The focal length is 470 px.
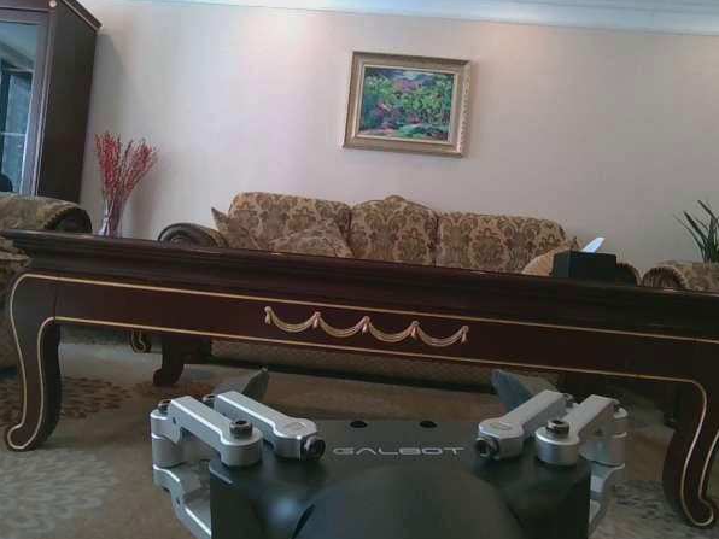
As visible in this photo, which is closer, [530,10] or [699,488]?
[699,488]

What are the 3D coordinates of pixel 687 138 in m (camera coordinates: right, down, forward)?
(2.156, -0.867, 3.091)

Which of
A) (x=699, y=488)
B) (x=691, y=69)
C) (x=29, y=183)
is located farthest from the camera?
(x=691, y=69)

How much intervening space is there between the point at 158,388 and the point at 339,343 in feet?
3.327

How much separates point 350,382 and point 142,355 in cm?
104.1

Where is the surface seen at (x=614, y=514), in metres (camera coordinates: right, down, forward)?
(0.566, 0.545, 1.037)

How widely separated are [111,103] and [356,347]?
312.7cm

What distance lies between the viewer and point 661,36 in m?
3.139

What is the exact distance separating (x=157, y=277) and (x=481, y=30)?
9.752 feet

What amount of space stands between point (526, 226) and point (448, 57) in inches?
50.97

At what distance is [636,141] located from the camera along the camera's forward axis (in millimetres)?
3107

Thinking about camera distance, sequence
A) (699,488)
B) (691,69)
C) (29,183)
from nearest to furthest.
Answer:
(699,488)
(29,183)
(691,69)

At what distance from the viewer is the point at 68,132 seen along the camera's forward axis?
3078 millimetres

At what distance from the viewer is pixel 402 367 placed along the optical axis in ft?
7.142

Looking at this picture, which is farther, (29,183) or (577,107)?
(577,107)

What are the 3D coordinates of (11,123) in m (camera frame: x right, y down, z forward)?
(-2.200, -0.924, 2.953)

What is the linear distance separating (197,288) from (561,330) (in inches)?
32.29

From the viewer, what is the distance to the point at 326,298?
1.064 m

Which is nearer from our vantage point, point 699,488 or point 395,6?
point 699,488

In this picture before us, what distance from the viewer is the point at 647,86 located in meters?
3.123

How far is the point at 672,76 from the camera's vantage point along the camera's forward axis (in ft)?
10.234

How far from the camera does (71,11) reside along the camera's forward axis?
3.005 m

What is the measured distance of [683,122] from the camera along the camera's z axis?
3099 mm
